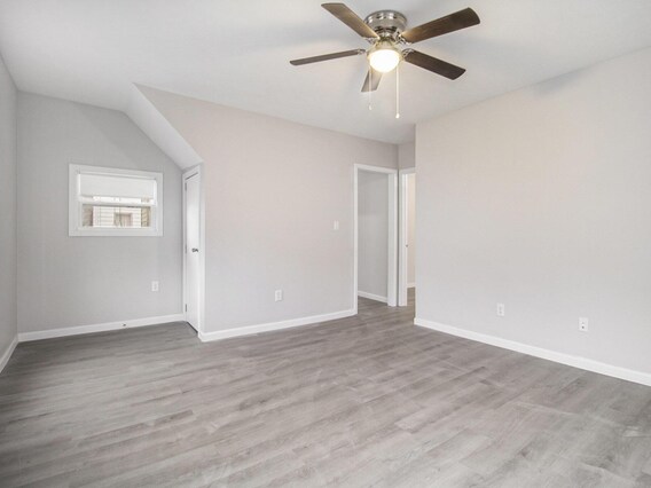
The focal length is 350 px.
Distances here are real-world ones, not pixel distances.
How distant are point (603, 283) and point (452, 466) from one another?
2.10 m

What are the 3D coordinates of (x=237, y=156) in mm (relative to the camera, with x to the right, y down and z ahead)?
(-970, -977, 3900)

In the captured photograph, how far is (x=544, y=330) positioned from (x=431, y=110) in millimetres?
2541

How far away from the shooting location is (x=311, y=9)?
2171 mm

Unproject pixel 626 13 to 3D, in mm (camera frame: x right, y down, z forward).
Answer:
(1886, -1447, 2094)

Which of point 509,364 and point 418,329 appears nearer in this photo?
point 509,364

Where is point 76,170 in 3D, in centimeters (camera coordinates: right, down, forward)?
(-273, -81, 392)

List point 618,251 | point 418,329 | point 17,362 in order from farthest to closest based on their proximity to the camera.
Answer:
point 418,329, point 17,362, point 618,251

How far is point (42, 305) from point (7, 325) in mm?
603

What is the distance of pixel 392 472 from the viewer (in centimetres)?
167

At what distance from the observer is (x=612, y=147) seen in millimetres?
2670

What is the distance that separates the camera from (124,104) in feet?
12.8

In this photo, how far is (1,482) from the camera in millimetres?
1648

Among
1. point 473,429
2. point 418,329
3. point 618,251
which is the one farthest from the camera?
point 418,329

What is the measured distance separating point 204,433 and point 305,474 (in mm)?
708

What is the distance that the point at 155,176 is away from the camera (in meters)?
4.35

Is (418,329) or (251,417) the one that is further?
(418,329)

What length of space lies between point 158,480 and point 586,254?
11.0 feet

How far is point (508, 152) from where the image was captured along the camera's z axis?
3.36 m

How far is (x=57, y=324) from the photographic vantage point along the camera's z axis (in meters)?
3.86

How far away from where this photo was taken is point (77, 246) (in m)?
3.95

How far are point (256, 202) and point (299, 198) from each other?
0.59 metres

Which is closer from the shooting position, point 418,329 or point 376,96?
point 376,96
